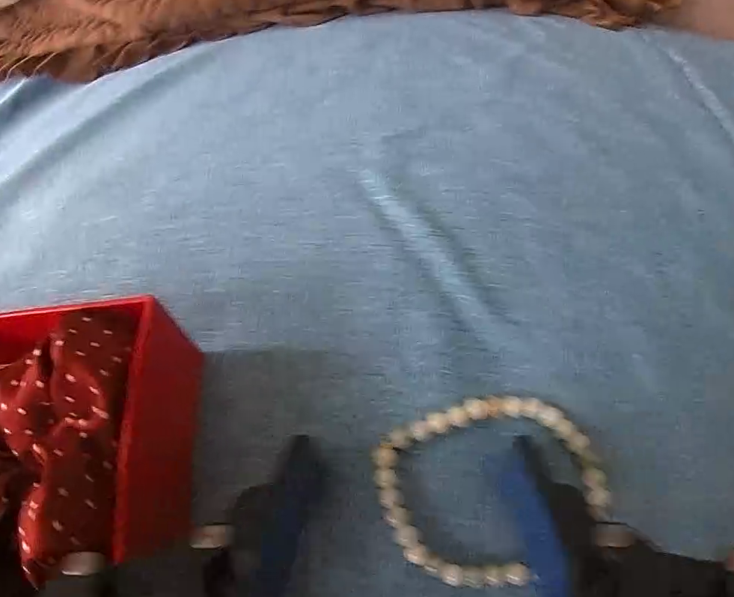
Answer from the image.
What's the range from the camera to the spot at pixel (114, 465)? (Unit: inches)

Approx. 3.5in

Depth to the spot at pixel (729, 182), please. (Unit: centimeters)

Approx. 15.3cm

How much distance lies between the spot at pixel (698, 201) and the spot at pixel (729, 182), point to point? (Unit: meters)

Approx. 0.029m

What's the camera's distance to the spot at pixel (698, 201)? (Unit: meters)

Approx. 0.149m

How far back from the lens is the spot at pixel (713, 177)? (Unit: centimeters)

Approx. 15.5cm

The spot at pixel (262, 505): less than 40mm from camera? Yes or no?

No

